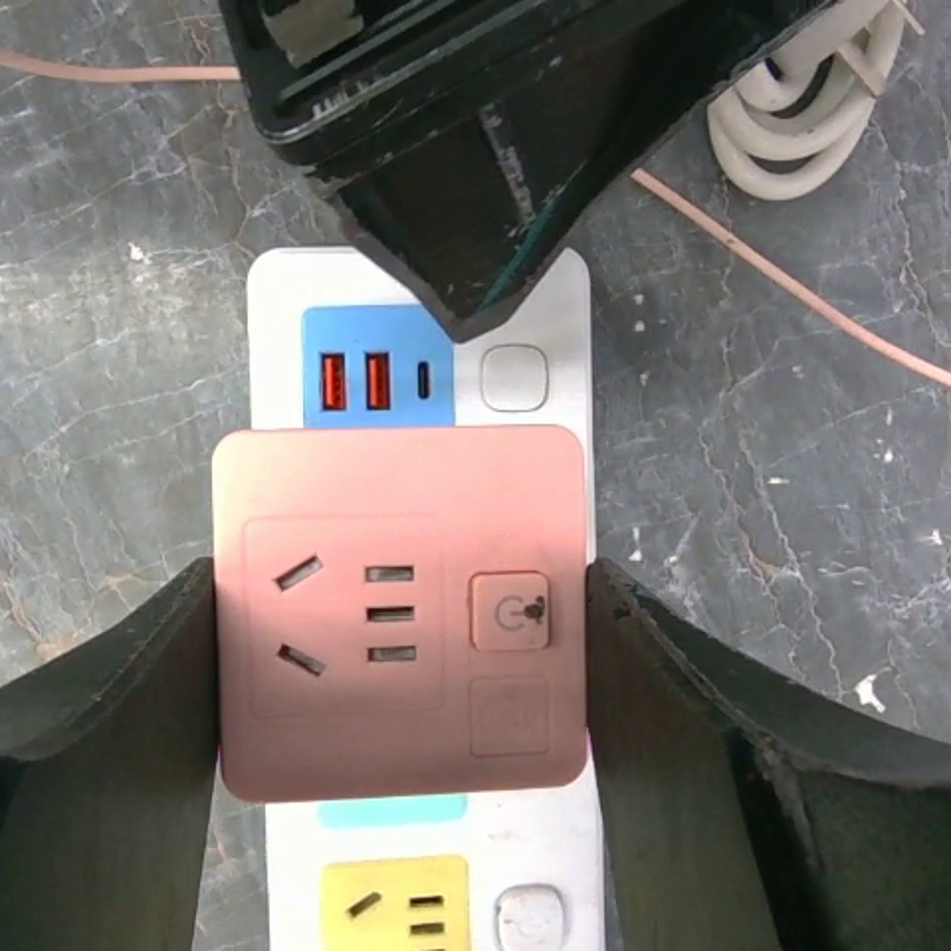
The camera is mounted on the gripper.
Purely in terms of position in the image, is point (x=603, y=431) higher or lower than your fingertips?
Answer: In the image, point (x=603, y=431) appears higher than the fingertips.
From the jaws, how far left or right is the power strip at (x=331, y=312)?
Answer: Just about 1.8 cm to the left.
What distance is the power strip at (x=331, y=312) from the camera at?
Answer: About 19.2 cm.
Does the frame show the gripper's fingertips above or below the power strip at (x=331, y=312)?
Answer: The gripper's fingertips appear below the power strip at (x=331, y=312) in the frame.
